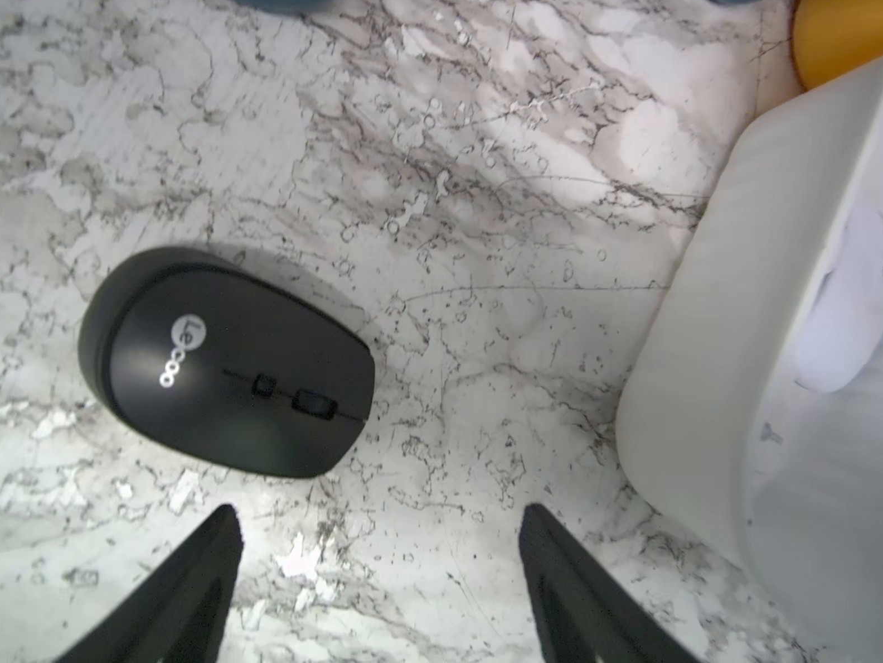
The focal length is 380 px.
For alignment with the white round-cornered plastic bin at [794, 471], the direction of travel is right.
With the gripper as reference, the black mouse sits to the left.
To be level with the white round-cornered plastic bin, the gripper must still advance one hundred six millimetres.
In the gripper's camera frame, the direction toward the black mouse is up.
